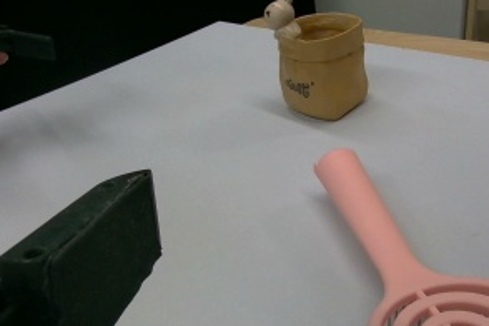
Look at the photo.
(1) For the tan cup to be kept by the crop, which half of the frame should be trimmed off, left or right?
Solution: left
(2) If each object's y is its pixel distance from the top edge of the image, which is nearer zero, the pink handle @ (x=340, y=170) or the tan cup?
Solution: the tan cup
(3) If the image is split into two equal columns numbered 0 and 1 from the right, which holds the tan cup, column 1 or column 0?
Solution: column 0
